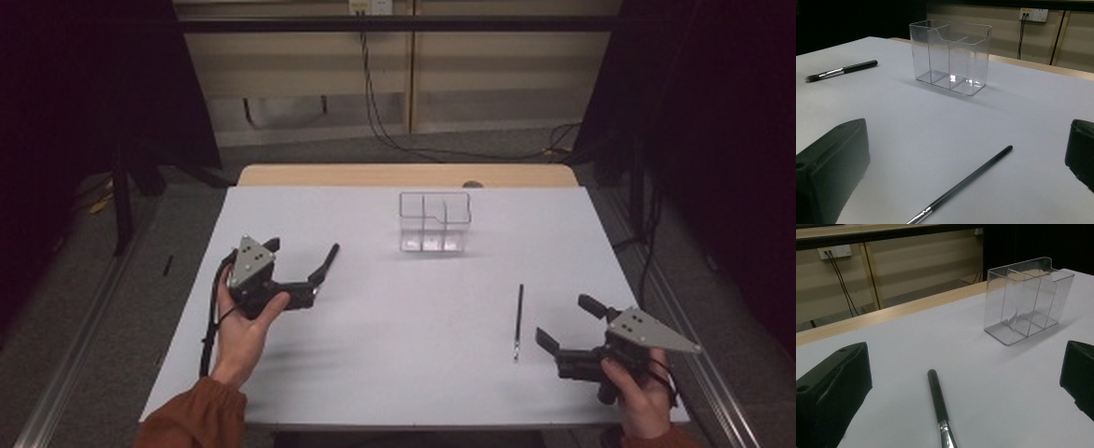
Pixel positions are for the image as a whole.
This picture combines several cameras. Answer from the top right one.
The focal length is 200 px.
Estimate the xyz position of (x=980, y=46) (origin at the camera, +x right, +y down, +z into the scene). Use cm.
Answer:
(5.4, -9.8, 29.9)

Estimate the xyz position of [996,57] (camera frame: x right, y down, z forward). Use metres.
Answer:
(0.144, -0.151, 0.557)

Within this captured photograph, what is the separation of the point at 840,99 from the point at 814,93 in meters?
0.060

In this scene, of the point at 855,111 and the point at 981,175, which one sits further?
the point at 855,111

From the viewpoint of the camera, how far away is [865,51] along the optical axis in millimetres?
552

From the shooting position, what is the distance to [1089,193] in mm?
177

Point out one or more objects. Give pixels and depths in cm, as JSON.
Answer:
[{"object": "thin brush", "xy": [966, 183], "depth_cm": 19.2}, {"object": "thick brush", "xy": [841, 70], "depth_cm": 41.9}, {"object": "organiser", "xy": [951, 56], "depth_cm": 31.4}]

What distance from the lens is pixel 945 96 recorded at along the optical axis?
33.3cm

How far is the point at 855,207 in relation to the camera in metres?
0.176

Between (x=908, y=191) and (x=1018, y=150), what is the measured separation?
12.6 cm

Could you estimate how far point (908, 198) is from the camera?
0.596ft

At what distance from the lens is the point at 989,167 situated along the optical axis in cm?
20.7

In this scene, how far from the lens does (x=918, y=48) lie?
34.8 cm

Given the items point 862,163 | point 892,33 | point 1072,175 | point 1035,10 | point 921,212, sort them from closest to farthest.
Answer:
point 862,163
point 921,212
point 1072,175
point 892,33
point 1035,10

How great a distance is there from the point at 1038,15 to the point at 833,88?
1.352 meters

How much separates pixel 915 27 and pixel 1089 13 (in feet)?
4.237

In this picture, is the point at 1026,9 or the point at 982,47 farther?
the point at 1026,9

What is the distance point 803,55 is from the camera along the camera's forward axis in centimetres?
53.9
